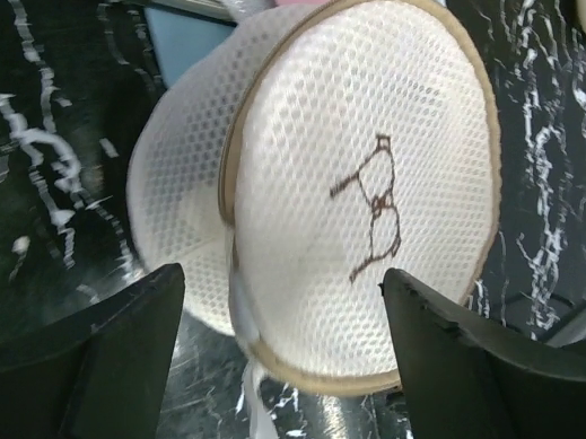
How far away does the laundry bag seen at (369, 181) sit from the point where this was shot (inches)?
6.6 in
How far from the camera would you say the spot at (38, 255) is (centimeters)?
20.2 cm
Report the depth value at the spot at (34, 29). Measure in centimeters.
19.1 cm
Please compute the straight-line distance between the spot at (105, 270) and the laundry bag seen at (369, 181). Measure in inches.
5.5 in
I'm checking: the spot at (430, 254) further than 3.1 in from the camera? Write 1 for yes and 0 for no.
1
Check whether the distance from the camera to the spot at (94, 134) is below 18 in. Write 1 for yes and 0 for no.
1
